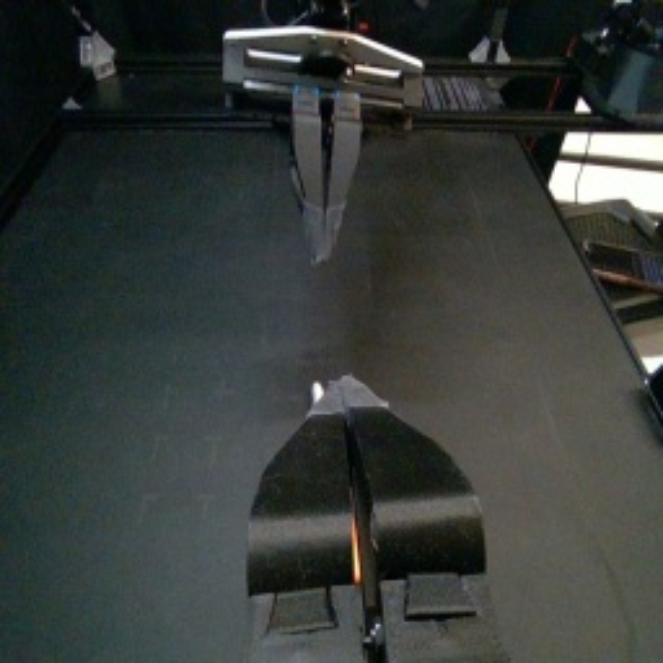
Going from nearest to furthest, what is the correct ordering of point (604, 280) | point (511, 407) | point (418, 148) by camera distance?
point (511, 407) → point (418, 148) → point (604, 280)

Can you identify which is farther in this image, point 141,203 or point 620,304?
point 620,304

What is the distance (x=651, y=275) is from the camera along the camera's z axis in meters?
0.75

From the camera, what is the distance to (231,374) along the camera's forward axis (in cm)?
40.2

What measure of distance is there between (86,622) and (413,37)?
840 millimetres

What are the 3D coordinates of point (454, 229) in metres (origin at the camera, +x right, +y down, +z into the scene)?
(0.163, -0.106, 0.535)

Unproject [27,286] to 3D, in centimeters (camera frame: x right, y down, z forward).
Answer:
(-34.7, -4.3, 45.7)

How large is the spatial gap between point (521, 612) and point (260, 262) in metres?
0.37

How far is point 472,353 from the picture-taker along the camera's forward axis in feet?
1.40

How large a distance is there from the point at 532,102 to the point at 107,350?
90.1cm

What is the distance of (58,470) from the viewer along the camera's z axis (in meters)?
0.34

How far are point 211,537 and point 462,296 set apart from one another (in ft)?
1.07

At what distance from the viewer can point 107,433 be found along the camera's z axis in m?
0.36

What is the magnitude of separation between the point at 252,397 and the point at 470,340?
0.762 feet

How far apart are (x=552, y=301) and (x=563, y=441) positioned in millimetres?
147

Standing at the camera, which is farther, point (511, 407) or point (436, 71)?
point (436, 71)

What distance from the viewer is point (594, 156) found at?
1.02 m

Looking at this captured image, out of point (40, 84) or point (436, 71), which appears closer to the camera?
point (40, 84)

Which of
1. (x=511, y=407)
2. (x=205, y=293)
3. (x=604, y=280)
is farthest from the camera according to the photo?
(x=604, y=280)

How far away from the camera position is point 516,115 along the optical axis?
0.68 m

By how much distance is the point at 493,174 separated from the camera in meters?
0.61

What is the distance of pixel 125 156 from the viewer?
0.60 metres

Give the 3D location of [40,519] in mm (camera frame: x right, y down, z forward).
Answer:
(-234, 110, 322)
